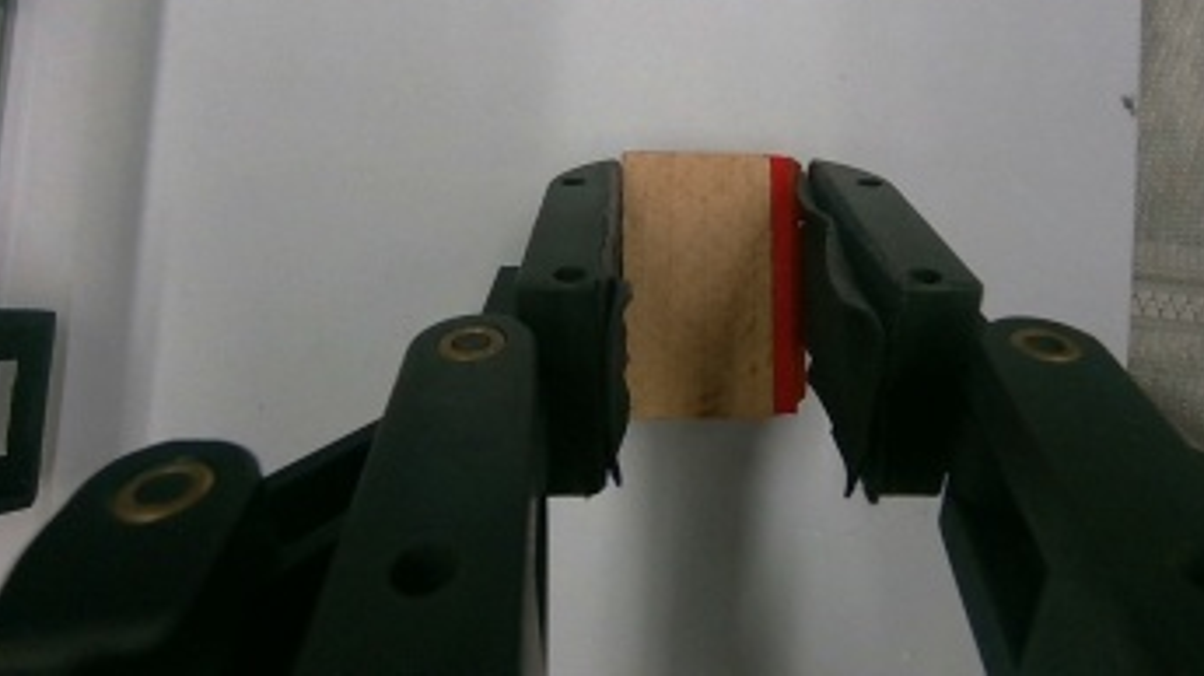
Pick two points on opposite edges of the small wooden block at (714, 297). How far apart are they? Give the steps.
Actual span ~ 3.4 cm
Opposite edges: (712, 151), (716, 417)
Span in pixels = sqrt((716 - 712)**2 + (417 - 151)**2) = 266 px
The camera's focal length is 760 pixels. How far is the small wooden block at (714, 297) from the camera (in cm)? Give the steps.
Depth = focal length * actual span / span in pixels = 760 * 3.4 / 266 = 9.7 cm
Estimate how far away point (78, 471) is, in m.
0.110
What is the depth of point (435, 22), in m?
0.117
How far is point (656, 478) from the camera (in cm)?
11.7
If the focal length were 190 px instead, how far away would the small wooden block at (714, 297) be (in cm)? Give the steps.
Depth = focal length * actual span / span in pixels = 190 * 3.4 / 266 = 2.4 cm
